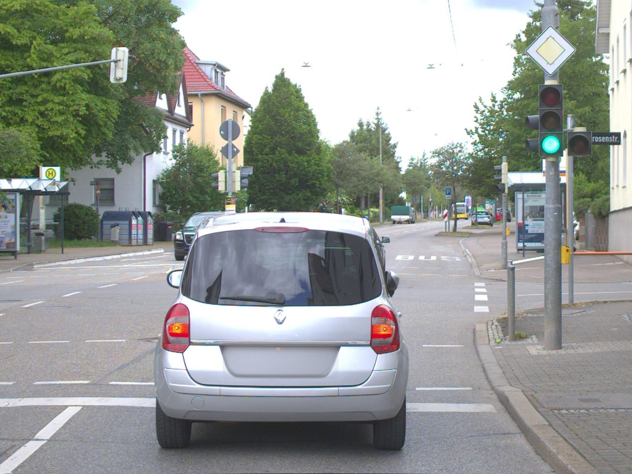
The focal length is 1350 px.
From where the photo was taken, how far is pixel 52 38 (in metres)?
56.0

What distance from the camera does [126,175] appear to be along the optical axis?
238 feet

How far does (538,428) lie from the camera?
9547 mm

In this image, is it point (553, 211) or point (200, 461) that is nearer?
point (200, 461)

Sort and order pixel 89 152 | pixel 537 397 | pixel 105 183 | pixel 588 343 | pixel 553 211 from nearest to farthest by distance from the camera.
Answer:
pixel 537 397, pixel 588 343, pixel 553 211, pixel 89 152, pixel 105 183

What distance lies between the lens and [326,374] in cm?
819

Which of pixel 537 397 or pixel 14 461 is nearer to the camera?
pixel 14 461

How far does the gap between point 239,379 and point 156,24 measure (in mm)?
57115

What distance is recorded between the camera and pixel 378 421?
8189 mm

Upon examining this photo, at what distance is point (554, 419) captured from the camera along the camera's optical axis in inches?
392

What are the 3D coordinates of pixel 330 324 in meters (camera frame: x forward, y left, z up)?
(8.21, -0.09, -0.53)

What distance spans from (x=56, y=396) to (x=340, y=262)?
171 inches

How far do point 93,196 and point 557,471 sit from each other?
217 ft

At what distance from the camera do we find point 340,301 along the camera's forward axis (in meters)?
8.32

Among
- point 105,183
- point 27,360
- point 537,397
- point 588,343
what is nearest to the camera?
point 537,397

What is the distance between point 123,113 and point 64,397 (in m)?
48.3

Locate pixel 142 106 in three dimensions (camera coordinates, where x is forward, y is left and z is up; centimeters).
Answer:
(6336, 811, 606)

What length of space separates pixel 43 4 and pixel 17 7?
4.90ft

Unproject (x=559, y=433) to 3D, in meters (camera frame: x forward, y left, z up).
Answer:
(9.22, -1.66, -1.33)

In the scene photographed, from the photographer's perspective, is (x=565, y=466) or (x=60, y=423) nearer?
(x=565, y=466)

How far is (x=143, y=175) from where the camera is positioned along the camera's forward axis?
72491mm

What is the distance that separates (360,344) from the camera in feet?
27.1

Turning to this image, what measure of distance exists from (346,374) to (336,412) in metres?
0.23
